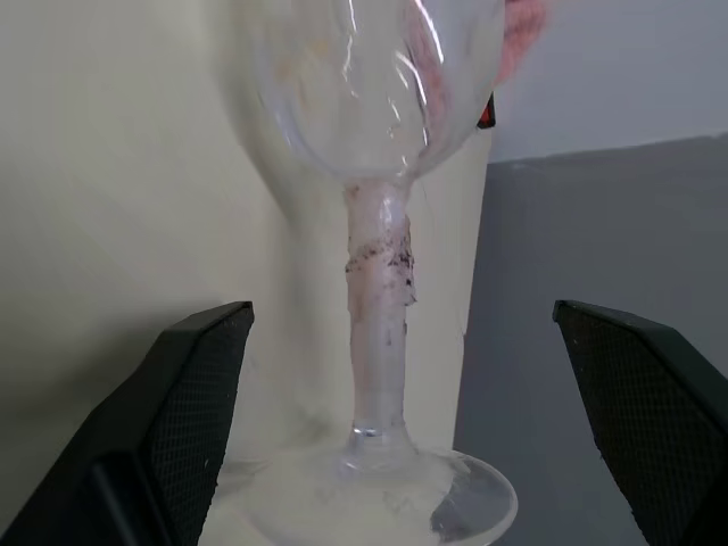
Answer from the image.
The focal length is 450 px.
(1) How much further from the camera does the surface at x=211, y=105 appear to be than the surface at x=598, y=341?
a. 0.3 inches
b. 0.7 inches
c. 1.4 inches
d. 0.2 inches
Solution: c. 1.4 inches
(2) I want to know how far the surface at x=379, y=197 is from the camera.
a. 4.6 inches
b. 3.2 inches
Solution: a. 4.6 inches
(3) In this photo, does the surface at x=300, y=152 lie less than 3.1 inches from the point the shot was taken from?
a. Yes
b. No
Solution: b. No
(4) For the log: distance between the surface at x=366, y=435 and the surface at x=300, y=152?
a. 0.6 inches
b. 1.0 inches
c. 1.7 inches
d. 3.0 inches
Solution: d. 3.0 inches
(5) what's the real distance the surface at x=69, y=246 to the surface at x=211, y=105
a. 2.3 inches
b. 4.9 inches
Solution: a. 2.3 inches
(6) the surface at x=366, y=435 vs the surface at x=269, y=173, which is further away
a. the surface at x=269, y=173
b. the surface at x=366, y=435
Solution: a. the surface at x=269, y=173
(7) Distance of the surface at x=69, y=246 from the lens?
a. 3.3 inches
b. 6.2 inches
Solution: a. 3.3 inches
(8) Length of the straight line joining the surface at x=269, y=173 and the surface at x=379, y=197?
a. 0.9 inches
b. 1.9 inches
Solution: b. 1.9 inches
